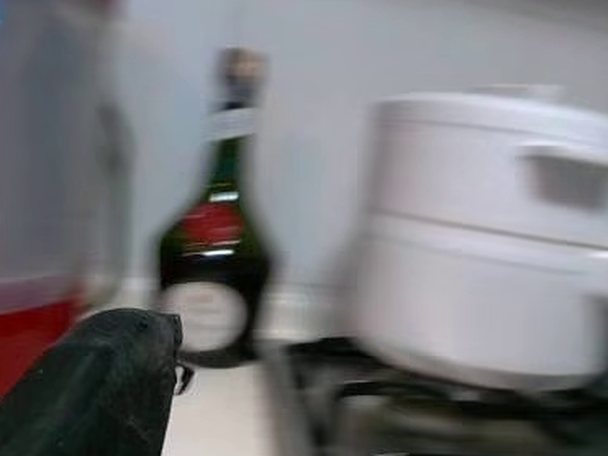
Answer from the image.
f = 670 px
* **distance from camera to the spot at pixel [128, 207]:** 24 inches
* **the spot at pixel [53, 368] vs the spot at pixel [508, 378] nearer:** The spot at pixel [53, 368]
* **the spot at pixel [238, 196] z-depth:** 21 inches
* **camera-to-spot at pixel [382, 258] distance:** 17 inches
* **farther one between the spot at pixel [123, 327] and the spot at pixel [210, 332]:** The spot at pixel [210, 332]
